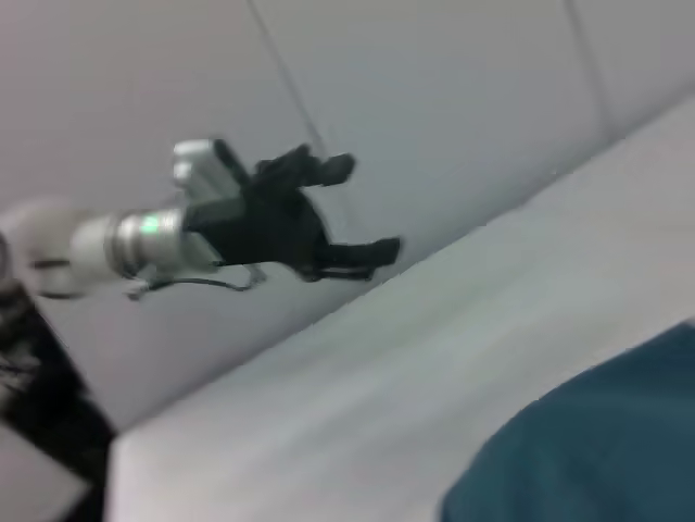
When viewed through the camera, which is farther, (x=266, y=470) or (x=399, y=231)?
(x=399, y=231)

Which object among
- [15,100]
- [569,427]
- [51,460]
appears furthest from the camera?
[51,460]

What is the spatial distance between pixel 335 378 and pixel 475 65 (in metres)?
0.50

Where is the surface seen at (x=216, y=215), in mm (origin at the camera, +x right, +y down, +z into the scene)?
(-107, -38, 517)

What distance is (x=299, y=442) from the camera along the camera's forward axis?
1.974 ft

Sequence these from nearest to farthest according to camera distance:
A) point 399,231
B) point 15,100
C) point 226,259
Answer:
1. point 226,259
2. point 15,100
3. point 399,231

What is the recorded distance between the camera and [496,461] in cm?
41.3

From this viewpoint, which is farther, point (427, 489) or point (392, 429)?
point (392, 429)

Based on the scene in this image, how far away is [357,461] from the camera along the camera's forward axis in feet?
1.72

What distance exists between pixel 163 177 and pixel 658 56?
739 millimetres

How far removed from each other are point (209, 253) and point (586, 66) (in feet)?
2.25

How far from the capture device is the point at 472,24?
913 mm

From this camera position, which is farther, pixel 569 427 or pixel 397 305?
pixel 397 305

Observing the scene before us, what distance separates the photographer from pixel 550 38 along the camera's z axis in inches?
37.15

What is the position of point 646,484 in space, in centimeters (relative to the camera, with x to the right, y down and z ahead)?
(15.5, 11.7, 35.2)

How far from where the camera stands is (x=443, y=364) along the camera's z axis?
60.2 cm

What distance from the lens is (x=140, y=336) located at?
832 mm

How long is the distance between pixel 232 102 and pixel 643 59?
608mm

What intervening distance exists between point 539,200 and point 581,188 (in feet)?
0.19

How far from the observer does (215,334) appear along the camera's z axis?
2.852ft

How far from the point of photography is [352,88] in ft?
2.91

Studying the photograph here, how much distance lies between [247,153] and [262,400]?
0.33m

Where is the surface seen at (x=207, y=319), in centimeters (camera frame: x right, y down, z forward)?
(-19.1, 7.2, 86.5)
